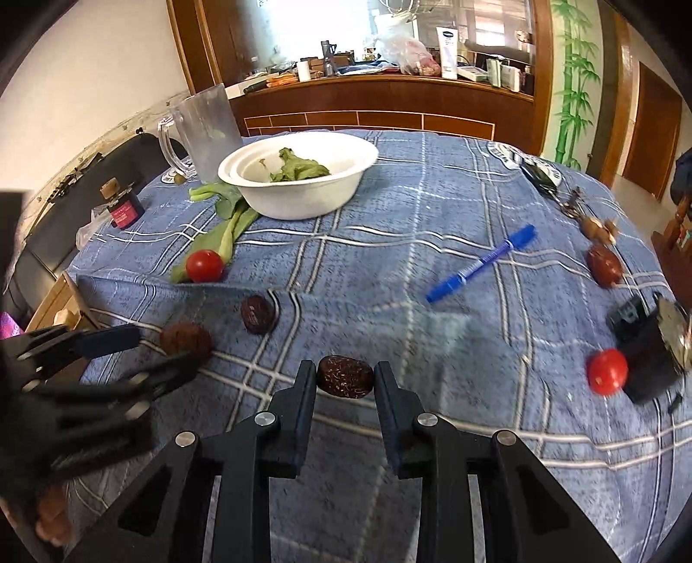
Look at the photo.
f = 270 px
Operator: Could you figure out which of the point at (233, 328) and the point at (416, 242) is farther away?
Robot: the point at (416, 242)
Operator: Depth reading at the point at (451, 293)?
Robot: 165 mm
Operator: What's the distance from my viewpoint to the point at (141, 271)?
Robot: 221 mm
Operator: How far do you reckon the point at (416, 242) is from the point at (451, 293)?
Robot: 54 mm
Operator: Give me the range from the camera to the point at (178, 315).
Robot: 186 mm
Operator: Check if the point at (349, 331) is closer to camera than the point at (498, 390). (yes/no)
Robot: no
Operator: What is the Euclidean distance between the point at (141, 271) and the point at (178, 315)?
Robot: 96 mm
